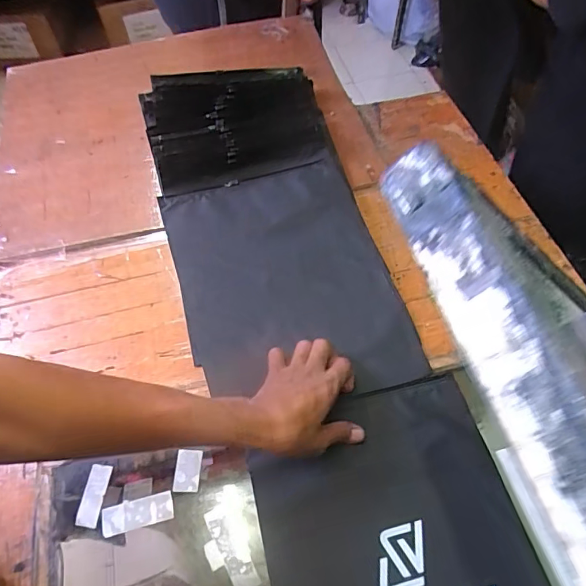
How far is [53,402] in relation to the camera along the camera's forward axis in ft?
1.137

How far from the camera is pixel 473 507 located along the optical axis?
0.456 metres

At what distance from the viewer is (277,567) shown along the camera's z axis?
43.5 cm

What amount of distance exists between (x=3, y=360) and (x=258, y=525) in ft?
0.916

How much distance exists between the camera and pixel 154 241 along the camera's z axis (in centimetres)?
63.5

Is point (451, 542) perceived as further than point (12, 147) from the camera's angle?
No

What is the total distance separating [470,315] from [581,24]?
0.636 metres

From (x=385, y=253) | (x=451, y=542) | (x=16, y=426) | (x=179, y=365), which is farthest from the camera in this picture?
(x=385, y=253)

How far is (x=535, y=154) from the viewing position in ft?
2.755

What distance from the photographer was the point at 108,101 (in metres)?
0.769

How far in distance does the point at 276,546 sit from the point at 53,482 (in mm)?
241

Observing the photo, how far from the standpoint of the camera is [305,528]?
1.485 feet

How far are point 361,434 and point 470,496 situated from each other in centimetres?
12.1

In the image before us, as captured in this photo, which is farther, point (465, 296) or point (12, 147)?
point (12, 147)

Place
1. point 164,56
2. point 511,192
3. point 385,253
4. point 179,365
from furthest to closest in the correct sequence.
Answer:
point 164,56, point 511,192, point 385,253, point 179,365

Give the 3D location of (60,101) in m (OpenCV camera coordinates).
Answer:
(-0.385, -0.316, 0.757)

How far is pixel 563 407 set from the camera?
14.2 centimetres

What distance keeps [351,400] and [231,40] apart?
0.710 metres

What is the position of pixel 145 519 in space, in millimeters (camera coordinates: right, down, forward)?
(-148, 228, 461)

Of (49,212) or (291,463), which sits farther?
(49,212)

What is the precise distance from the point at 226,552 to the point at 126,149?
57.9 centimetres

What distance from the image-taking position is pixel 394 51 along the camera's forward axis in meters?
2.284

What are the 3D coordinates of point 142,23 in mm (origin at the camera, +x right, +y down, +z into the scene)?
(-620, -1112, 1893)
